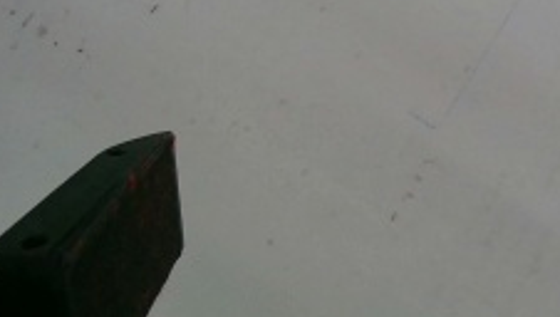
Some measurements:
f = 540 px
Say the depth of the point at (x=454, y=221). Answer in inches. Number only.
9.2
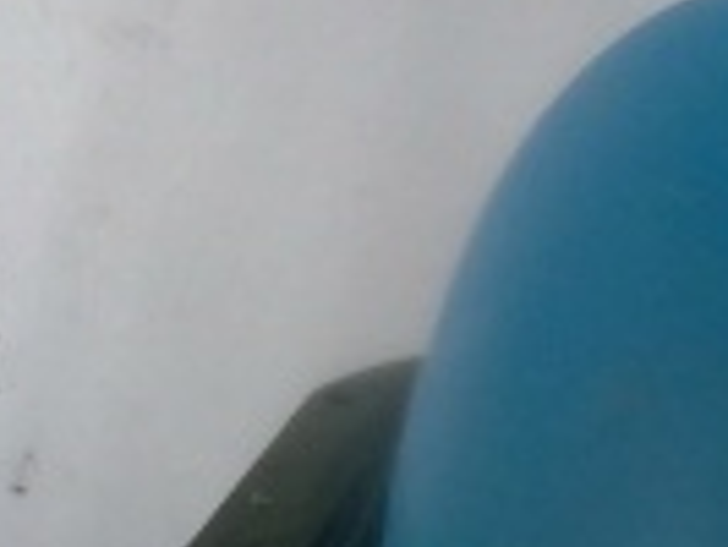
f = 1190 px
Say the depth of the point at (x=325, y=150). Answer in inches. Number only.
9.0
